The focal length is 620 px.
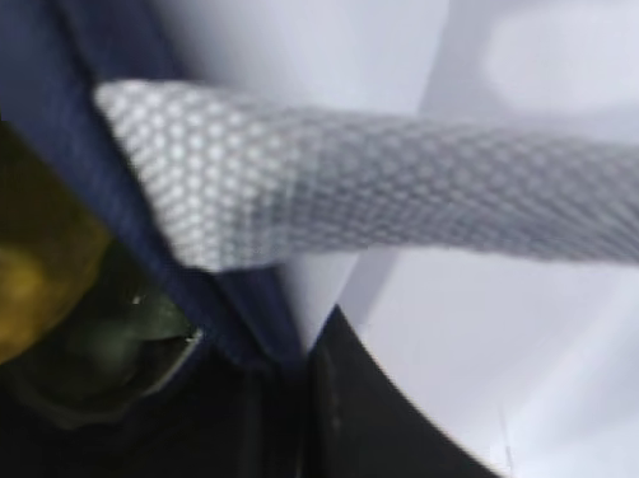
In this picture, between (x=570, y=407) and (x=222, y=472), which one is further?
(x=570, y=407)

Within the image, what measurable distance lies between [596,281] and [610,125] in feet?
0.19

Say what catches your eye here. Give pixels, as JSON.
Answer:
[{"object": "lunch box", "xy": [121, 343]}]

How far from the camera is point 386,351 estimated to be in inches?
9.75

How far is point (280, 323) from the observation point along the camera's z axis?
103 millimetres

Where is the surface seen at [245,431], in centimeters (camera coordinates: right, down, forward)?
(-0.9, 2.3, 7.5)

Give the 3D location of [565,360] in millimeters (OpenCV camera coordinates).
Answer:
(90, 44, 239)

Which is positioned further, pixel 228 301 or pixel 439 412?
pixel 439 412

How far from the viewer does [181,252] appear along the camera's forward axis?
98 millimetres

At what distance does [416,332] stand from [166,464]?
0.604ft

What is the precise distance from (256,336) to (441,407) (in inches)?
6.74

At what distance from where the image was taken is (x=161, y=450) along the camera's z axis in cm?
7.0

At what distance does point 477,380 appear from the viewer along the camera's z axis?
247 mm

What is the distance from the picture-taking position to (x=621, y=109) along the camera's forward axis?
211 millimetres

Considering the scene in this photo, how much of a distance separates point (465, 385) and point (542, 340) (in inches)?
1.33

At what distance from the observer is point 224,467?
0.07 metres

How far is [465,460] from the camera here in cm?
6.9

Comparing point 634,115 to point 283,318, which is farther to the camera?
point 634,115
